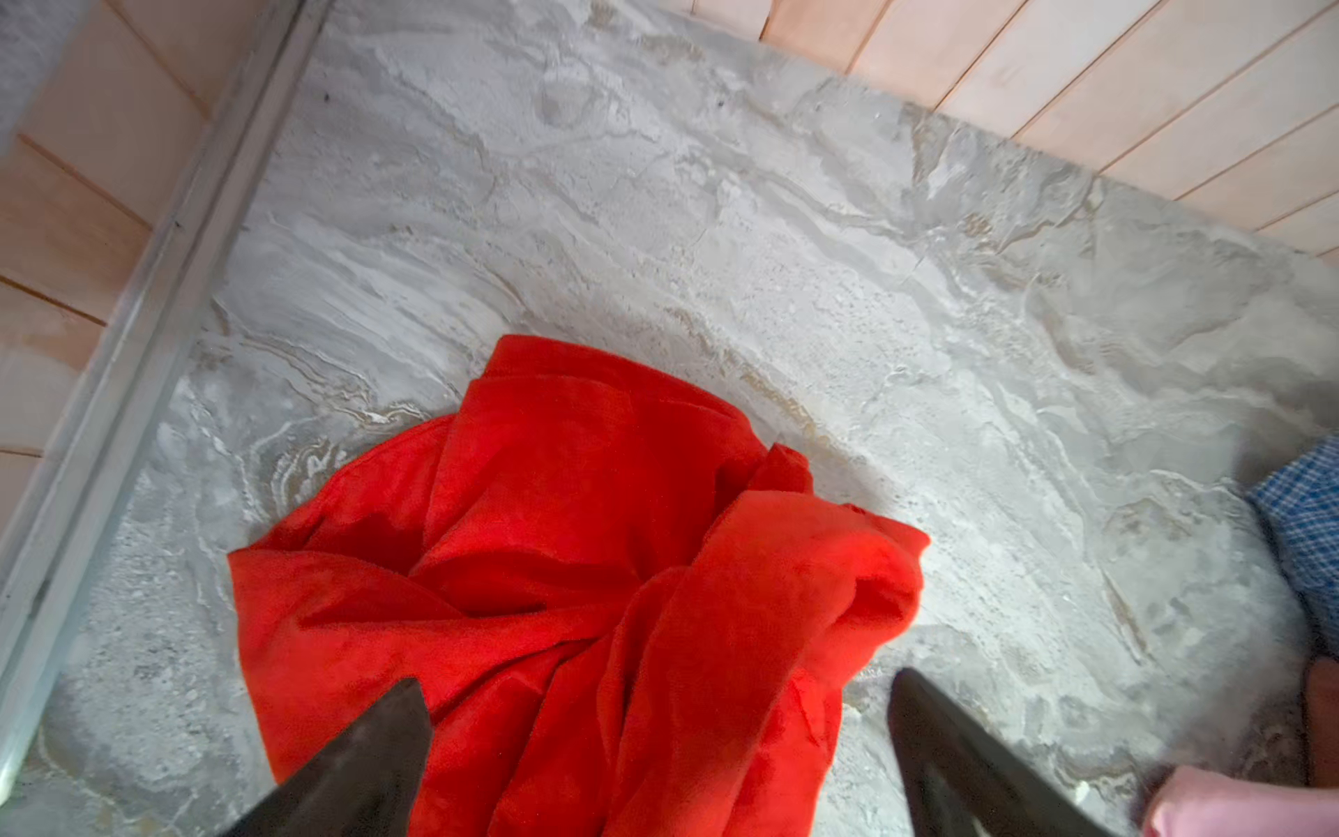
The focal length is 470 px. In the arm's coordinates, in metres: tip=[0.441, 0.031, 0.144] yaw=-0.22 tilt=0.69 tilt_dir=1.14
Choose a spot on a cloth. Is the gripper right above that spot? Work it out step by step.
Cloth: at (574, 553)
Where the gripper would land: (612, 618)
Offset right in the picture ≈ -0.015 m
Offset up in the picture ≈ 0.022 m
Picture right, in the arm's axes = (cos(yaw), sin(yaw)) = (cos(-0.22), sin(-0.22)) = (0.976, -0.218)
Picture up, in the arm's axes = (-sin(yaw), cos(yaw)) = (0.218, 0.976)
Move = offset right · picture right + offset up · picture up = -0.015 · (0.976, -0.218) + 0.022 · (0.218, 0.976) = (-0.010, 0.025) m
Target = tip + move = (0.441, 0.031) + (-0.010, 0.025) = (0.431, 0.056) m
Distance to move = √((-0.010)² + 0.025²) = 0.027 m
Lined up (within 0.02 m)? 0.027 ≥ 0.02, so no
